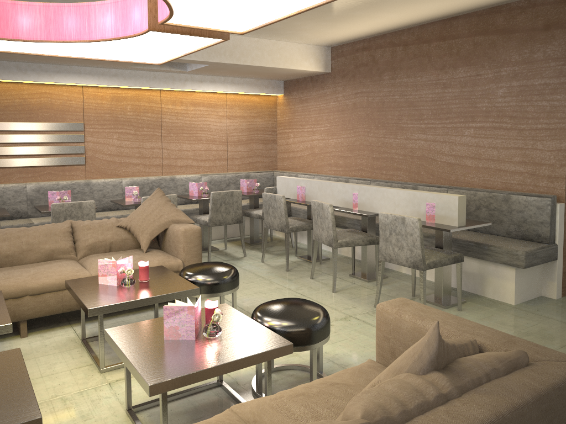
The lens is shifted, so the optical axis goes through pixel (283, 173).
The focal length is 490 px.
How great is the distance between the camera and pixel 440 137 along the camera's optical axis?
4.95 metres

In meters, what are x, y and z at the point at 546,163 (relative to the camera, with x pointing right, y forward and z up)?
(2.20, 4.08, 0.09)

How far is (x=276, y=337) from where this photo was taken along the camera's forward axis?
2249 millimetres

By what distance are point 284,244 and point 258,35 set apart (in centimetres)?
255

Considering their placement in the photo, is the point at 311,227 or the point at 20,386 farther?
the point at 311,227

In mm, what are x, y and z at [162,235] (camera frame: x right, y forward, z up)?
(-1023, 4160, -527)

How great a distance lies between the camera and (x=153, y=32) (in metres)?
2.64

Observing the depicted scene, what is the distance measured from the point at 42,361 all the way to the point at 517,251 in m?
3.37

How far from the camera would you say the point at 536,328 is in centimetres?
339

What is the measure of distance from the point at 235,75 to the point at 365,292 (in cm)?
363

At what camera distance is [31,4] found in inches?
110

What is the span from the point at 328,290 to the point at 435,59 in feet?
8.41

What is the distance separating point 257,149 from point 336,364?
15.4 feet

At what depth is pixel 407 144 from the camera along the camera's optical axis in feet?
17.5

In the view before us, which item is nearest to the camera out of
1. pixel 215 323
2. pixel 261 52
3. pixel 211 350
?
pixel 211 350

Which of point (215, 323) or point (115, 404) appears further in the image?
point (115, 404)

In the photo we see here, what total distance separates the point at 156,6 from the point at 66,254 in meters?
2.22

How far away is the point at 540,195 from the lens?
398 cm

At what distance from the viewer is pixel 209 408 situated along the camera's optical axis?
2412 millimetres

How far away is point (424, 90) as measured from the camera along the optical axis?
5.09 meters

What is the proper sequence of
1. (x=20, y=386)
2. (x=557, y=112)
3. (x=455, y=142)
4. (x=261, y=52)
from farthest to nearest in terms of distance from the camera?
(x=261, y=52)
(x=455, y=142)
(x=557, y=112)
(x=20, y=386)

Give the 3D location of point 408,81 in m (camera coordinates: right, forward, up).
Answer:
(1.35, 5.27, 1.00)

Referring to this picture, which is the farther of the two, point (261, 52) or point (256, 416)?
point (261, 52)
